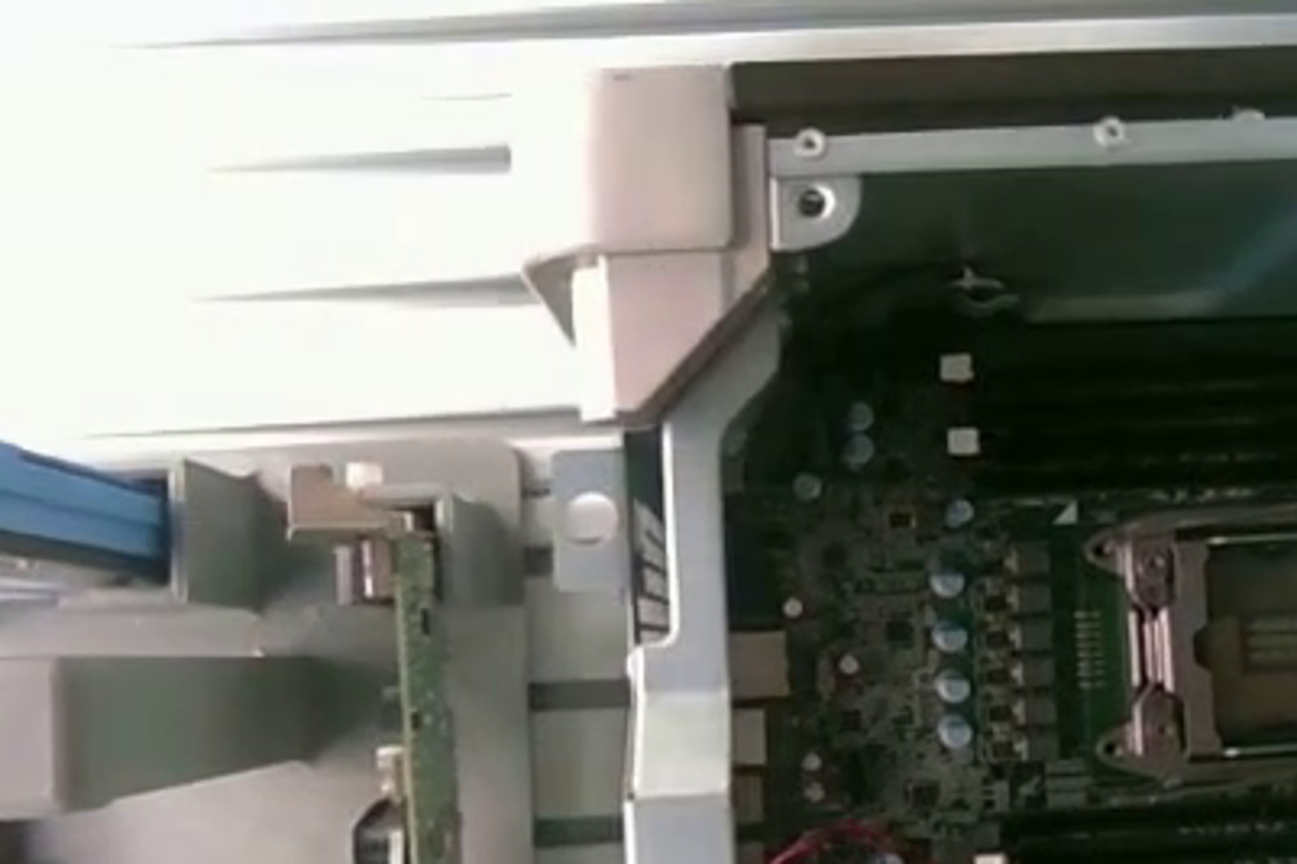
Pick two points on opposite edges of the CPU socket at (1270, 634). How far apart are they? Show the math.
Actual size ≈ 7.4 cm
Edges: (1264, 508), (1277, 773)
Size in pixels = √((1277 − 1264)² + (773 − 508)²) = 265 px
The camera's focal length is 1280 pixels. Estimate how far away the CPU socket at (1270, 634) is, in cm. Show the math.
Depth = focal length × actual size ÷ size in pixels = 1280 × 7.4 ÷ 265 = 35.7 cm
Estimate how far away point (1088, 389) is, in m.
0.356
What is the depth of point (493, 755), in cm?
36.6
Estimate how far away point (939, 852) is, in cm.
35.4
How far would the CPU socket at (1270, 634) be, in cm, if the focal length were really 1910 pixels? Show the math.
Depth = focal length × actual size ÷ size in pixels = 1910 × 7.4 ÷ 265 = 53.3 cm
